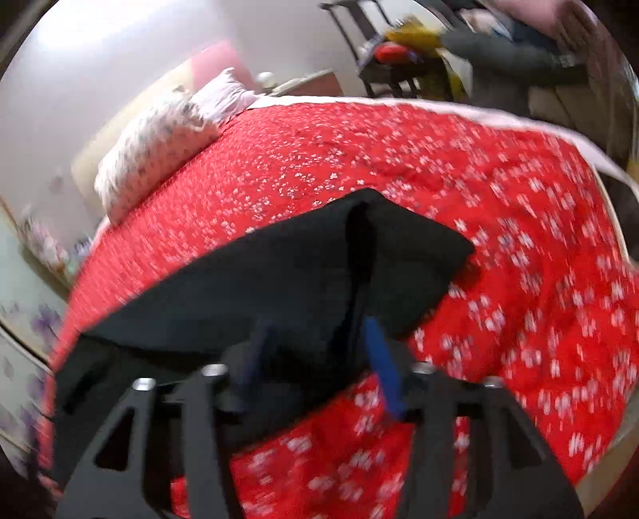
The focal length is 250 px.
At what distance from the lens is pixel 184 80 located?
1.11 metres

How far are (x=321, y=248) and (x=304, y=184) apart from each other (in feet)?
0.56

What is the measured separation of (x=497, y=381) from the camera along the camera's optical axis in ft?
0.20

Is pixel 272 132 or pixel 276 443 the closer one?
pixel 276 443

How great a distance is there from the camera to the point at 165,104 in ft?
2.50

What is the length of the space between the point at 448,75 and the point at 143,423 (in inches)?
68.78

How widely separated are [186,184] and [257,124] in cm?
34.3

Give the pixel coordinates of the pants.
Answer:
(280,280)

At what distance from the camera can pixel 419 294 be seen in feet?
0.46

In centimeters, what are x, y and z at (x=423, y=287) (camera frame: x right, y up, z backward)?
(6.3, -1.6, -14.0)

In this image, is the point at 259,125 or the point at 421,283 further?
the point at 259,125

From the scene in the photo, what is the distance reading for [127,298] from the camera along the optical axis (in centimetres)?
37.0

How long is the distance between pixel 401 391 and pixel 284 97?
126.8 centimetres

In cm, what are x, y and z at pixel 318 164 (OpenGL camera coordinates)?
(-0.2, 14.1, -34.2)

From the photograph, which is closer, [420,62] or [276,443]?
[276,443]

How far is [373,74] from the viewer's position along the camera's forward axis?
1.07m

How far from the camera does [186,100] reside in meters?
0.79

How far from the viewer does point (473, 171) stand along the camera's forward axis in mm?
195
